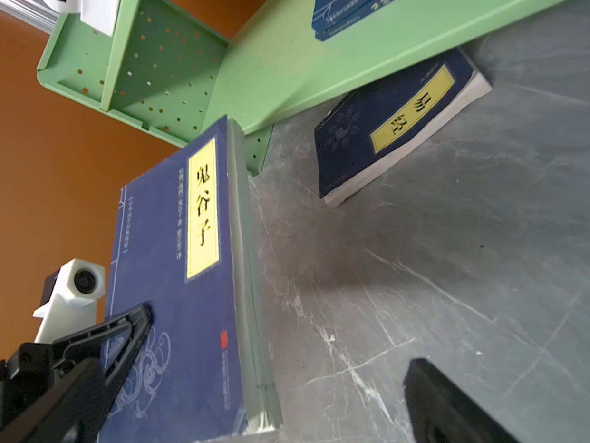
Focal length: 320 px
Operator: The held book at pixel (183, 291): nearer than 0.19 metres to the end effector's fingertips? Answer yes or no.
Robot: yes
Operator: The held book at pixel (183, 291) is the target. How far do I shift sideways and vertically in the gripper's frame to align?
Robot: 0.041 metres to the left, then 0.053 metres down
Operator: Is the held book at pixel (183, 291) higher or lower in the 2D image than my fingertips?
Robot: higher
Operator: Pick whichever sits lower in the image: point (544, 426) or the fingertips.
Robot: point (544, 426)
